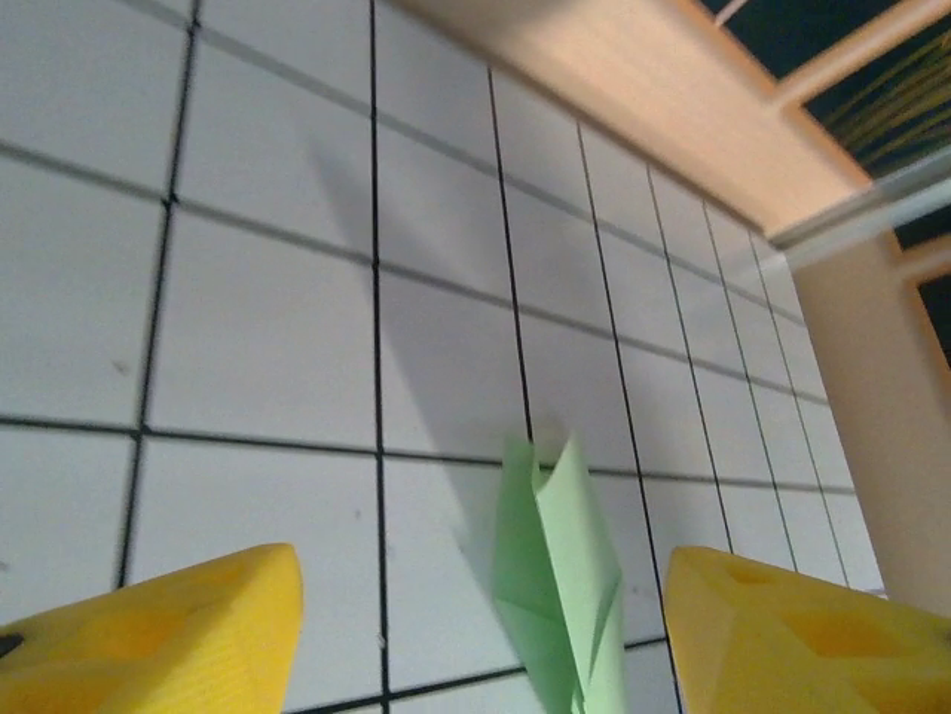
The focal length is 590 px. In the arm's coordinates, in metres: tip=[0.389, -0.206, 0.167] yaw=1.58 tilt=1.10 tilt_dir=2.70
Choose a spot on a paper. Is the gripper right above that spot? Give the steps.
Paper: at (556, 571)
Where the gripper would land: (182, 616)
Offset right in the image ≈ 0.177 m
Offset up in the image ≈ 0.028 m
Image right, in the arm's axes = (cos(yaw), sin(yaw)) = (cos(1.58), sin(1.58)) = (-0.009, 1.000)
Image up, in the arm's axes = (-sin(yaw), cos(yaw)) = (-1.000, -0.009)
Move = offset right × image right + offset up × image up = 0.177 × (-0.009, 1.000) + 0.028 × (-1.000, -0.009) = (-0.030, 0.177) m
New position = tip + move = (0.389, -0.206) + (-0.030, 0.177) = (0.359, -0.029) m
Distance to move = √((-0.030)² + 0.177²) = 0.180 m
Lined up (within 0.02 m)? 0.180 ≥ 0.02, so no
